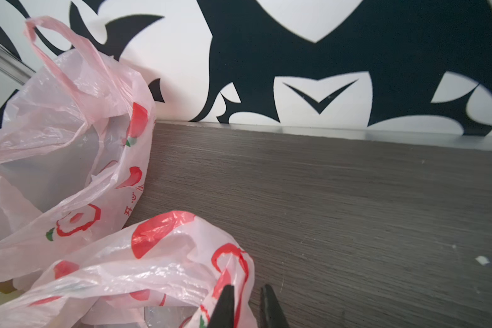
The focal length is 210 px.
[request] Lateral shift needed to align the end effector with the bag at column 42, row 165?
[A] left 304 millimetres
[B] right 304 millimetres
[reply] A
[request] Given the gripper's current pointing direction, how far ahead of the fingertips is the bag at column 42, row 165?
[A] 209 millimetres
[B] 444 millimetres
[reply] A
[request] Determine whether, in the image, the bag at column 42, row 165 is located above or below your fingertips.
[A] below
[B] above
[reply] B
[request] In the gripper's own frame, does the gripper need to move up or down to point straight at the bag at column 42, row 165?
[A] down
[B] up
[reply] A
